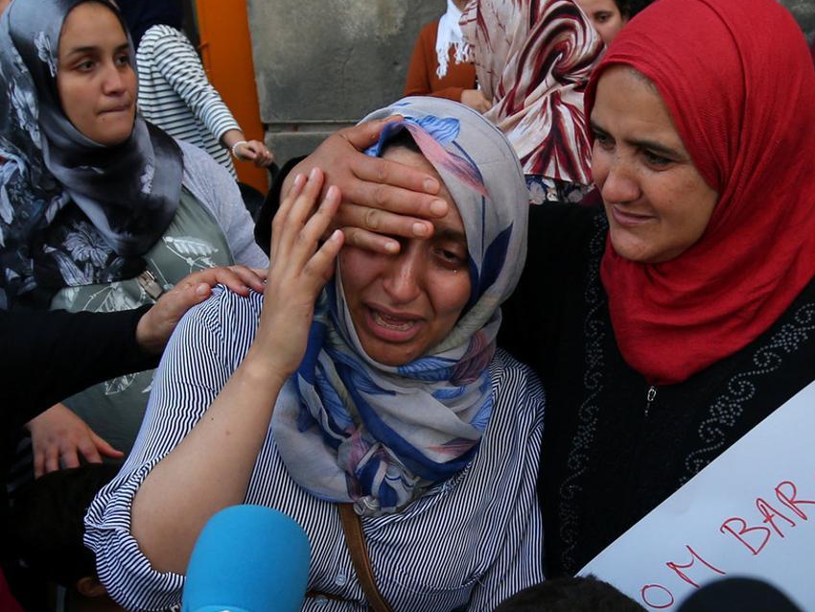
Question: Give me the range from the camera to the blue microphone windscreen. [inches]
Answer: 31.1 inches

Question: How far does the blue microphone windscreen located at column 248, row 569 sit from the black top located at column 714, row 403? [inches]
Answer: 16.8 inches

